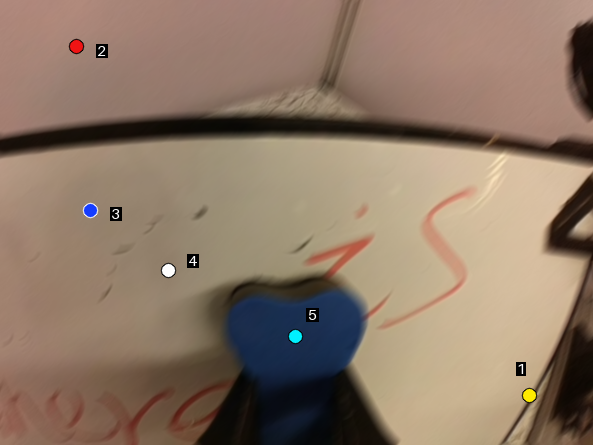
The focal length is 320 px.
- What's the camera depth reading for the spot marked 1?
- 170 millimetres
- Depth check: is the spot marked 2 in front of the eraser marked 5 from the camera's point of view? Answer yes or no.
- No
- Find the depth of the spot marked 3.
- 77 millimetres
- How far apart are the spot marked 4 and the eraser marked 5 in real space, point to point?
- 41 millimetres
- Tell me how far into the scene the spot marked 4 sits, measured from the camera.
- 87 millimetres
